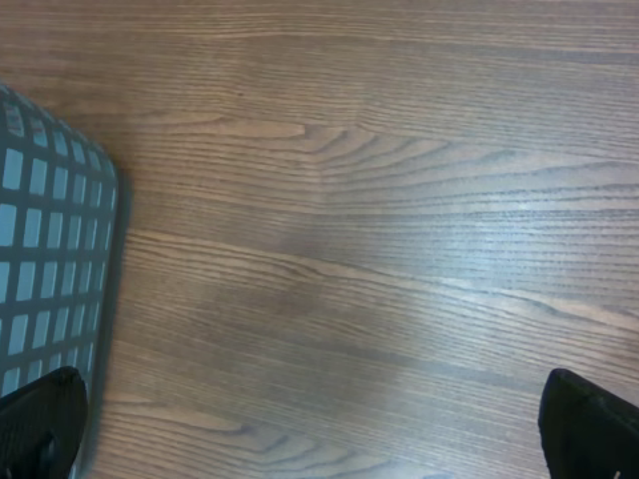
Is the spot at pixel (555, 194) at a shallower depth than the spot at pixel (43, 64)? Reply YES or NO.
YES.
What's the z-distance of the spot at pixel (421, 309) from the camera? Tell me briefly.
The spot at pixel (421, 309) sits about 37.9 cm away.
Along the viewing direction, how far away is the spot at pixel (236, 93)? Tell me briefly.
I'd estimate 42.0 cm.
